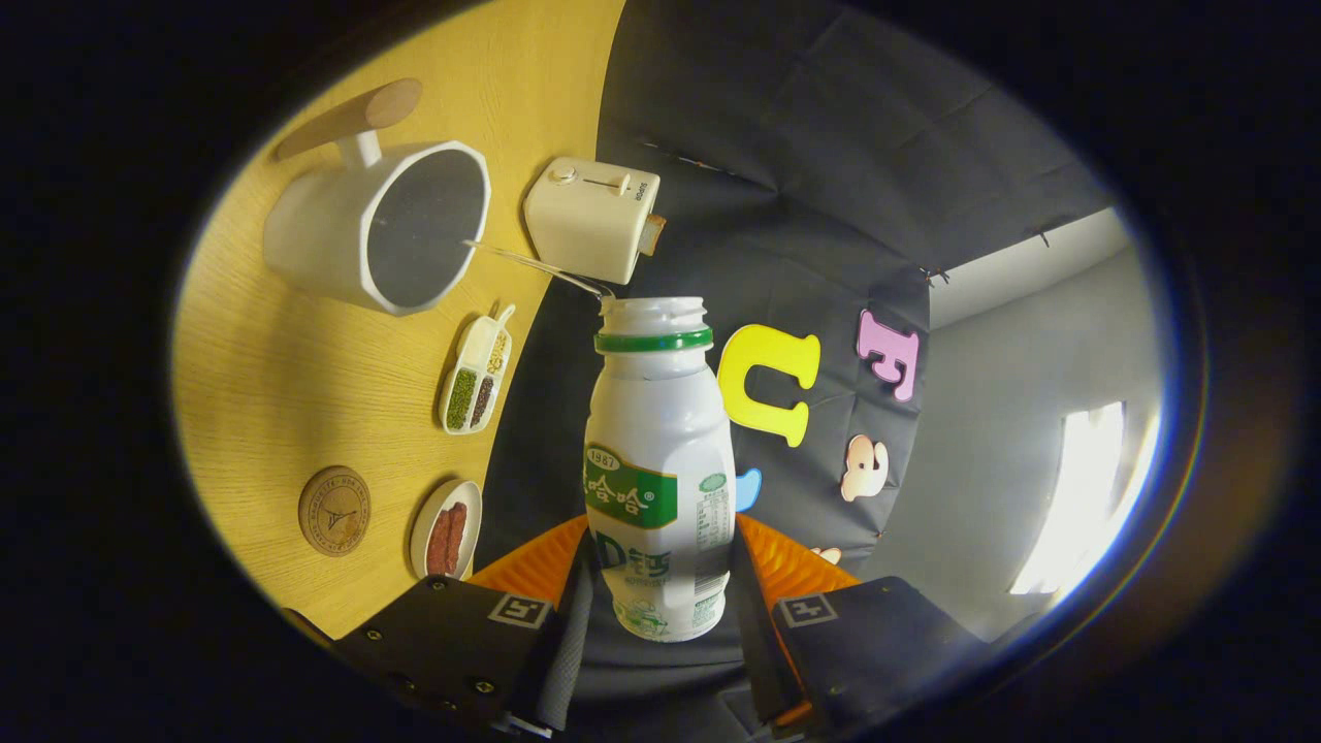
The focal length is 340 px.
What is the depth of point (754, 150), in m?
0.885
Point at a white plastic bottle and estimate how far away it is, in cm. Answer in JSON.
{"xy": [657, 452], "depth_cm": 9.9}
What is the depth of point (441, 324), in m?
0.348
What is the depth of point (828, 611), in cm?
6.1
